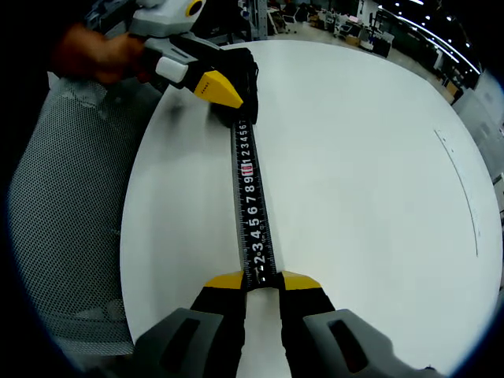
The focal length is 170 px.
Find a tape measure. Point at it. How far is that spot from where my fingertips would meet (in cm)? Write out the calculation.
Where the fingertips would meet: pixel (262, 270), depth ≈ 12.5 cm
Tape measure: pixel (254, 234), depth ≈ 12.5 cm
Forward = object depth − fingertip depth = 12.5 − 12.5 = 0.0 cm
Right of the fingertips ≈ -0.7 cm
Down from the fingertips ≈ -3.1 cm
Straight-line distance = √(forward² + right² + down²) = √(0.0² + (-0.7)² + (-3.1)²) = 3.2 cm
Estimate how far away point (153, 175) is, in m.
0.175
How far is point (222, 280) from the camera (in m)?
0.089
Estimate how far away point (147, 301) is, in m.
0.117
